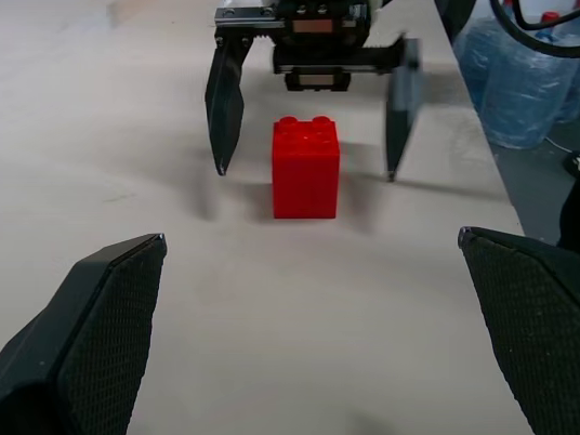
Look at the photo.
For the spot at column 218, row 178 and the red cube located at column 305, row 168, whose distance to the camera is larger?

The spot at column 218, row 178 is more distant.

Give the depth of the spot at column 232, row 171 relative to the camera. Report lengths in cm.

It's roughly 24.2 cm from the lens.

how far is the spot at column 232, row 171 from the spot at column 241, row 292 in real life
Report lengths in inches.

I'd say 3.5 in.

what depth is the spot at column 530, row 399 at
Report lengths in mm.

It's 75 mm away.

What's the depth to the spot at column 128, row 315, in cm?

About 7.6 cm.

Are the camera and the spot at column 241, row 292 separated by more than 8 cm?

yep

